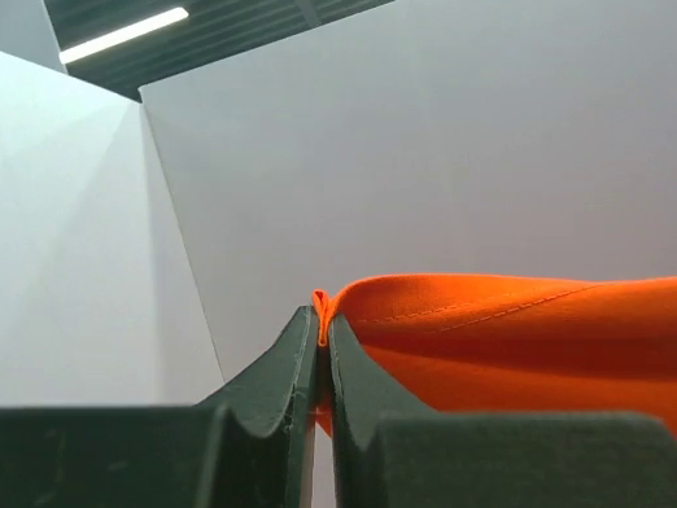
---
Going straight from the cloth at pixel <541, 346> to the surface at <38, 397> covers 466 mm.
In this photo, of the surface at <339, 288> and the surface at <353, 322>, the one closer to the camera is the surface at <353, 322>.
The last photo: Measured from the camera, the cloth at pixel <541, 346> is 144 mm away.
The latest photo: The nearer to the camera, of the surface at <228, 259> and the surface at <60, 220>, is the surface at <60, 220>.
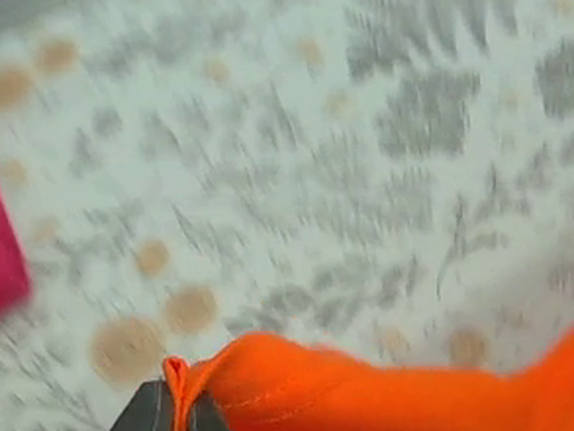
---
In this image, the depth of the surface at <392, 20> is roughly 503 mm.
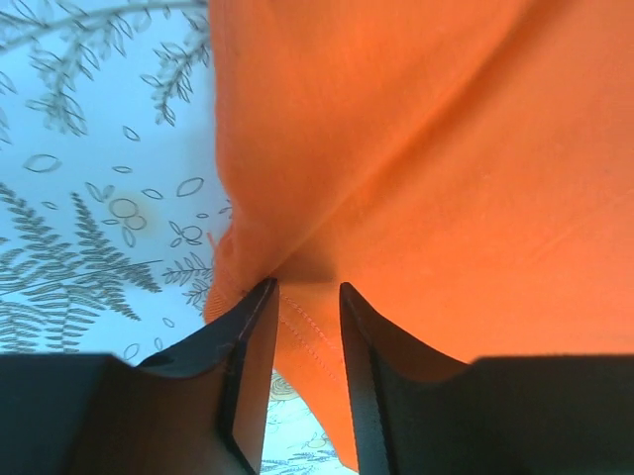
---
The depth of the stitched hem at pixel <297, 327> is 174 mm.
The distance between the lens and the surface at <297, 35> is 105 mm.
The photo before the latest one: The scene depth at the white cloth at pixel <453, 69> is 483 mm.
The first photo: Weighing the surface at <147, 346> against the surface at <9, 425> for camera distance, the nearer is the surface at <9, 425>.
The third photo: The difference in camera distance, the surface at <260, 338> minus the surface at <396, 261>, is -51 mm.
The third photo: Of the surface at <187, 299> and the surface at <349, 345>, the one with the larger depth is the surface at <187, 299>.
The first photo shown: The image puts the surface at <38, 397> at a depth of 454 mm.
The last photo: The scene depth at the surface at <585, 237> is 165 mm.
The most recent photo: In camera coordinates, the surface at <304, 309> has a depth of 168 mm.
